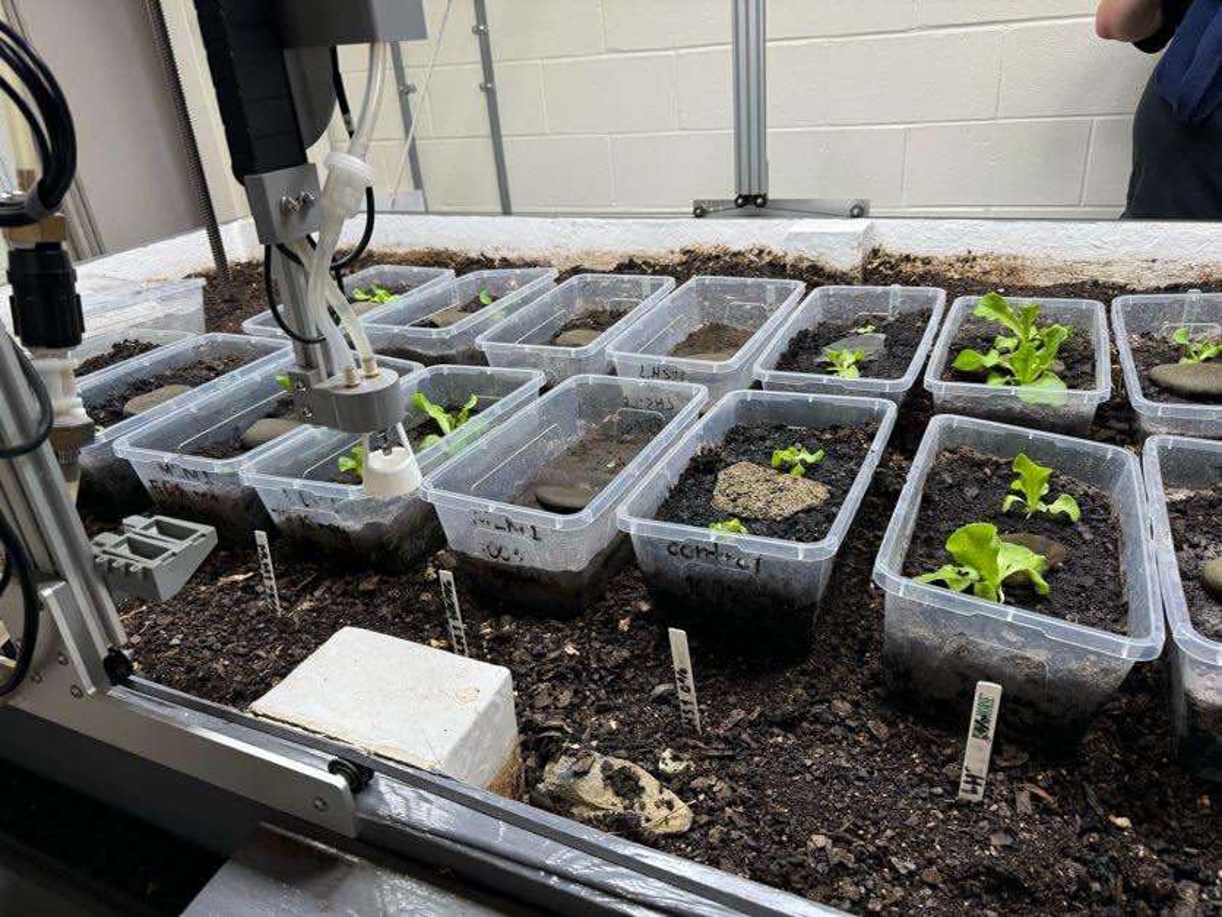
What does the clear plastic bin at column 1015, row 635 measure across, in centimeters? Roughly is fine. 19
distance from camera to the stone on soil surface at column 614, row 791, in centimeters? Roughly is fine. 70
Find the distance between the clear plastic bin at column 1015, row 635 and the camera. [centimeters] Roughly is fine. 68
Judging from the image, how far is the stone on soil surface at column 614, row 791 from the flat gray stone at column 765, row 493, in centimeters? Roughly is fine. 27
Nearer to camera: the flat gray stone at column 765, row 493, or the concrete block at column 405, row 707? concrete block
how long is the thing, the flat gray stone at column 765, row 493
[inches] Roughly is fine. 4
